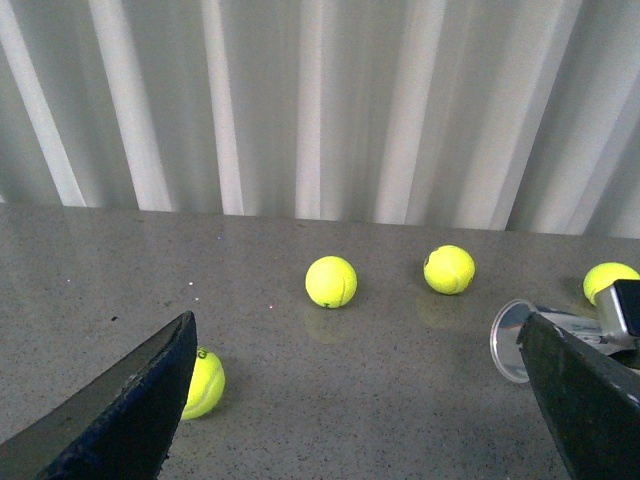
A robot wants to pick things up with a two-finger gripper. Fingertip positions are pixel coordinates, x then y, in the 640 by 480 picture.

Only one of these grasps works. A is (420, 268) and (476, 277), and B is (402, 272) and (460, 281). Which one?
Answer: A

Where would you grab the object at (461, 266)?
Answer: [[421, 272], [476, 272]]

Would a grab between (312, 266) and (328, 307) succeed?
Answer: Yes

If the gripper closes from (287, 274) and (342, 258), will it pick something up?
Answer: No

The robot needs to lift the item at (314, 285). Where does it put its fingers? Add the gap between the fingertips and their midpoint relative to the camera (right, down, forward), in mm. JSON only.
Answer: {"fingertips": [[297, 286], [365, 285]], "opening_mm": 90, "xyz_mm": [16, 52, 523]}

